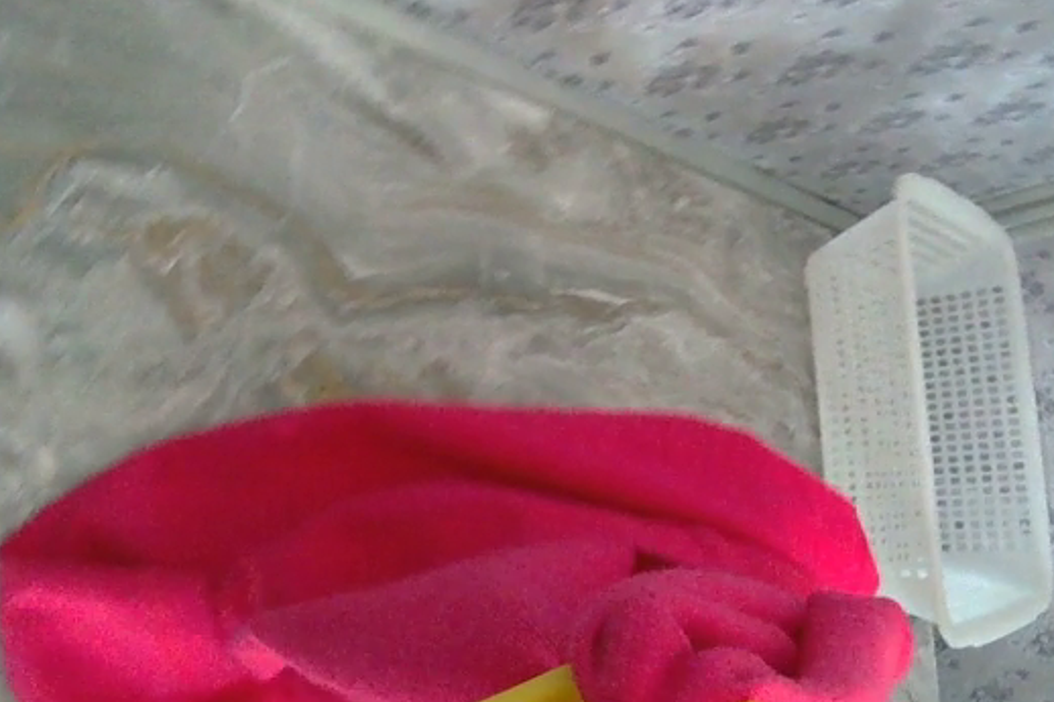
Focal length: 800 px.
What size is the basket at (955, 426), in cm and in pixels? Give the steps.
Physical span ~ 33.1 cm
Opposite edges: (901, 180), (953, 643)
Span in the image = sqrt((953 - 901)**2 + (643 - 180)**2) = 466 px
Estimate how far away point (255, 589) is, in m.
0.259
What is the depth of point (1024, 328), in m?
0.742
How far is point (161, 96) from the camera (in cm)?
31.4
